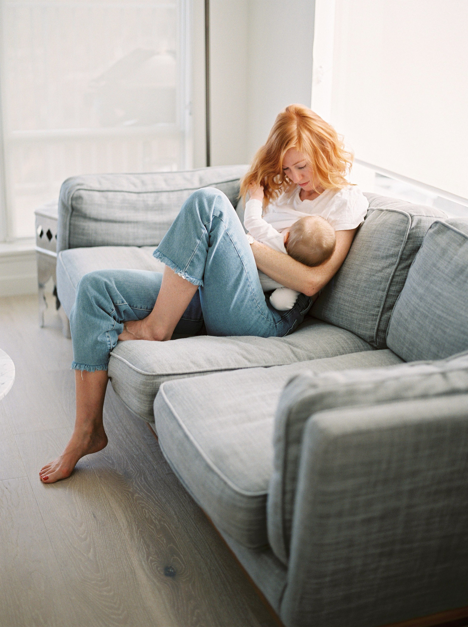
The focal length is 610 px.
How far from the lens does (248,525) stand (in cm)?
111

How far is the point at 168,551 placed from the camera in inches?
60.2

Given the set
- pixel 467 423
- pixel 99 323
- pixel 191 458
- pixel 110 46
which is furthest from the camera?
pixel 110 46

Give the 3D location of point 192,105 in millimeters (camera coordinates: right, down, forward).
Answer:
(-243, -1224, 3604)

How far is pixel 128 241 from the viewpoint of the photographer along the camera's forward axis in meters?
2.64

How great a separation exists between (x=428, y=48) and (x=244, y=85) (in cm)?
161

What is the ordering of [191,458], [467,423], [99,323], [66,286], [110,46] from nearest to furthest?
1. [467,423]
2. [191,458]
3. [99,323]
4. [66,286]
5. [110,46]

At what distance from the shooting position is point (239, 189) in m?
2.46

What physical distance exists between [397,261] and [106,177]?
4.72 feet

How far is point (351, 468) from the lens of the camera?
3.20ft

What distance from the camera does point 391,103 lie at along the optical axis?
246 centimetres

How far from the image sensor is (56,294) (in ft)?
9.98

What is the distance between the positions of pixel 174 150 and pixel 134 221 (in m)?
1.27

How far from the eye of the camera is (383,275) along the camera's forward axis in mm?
1761

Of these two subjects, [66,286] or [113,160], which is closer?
[66,286]

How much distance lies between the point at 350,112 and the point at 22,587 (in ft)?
7.53

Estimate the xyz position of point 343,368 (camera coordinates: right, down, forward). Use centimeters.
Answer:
(29, 14, 161)

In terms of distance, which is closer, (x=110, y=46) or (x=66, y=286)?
(x=66, y=286)

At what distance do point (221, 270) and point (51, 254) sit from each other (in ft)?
4.77

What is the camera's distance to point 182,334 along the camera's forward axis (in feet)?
6.42

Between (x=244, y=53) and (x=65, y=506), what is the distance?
9.23 feet

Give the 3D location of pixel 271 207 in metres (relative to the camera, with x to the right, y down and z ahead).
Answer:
(0.13, -0.36, 2.09)

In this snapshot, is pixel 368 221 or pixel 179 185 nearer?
pixel 368 221
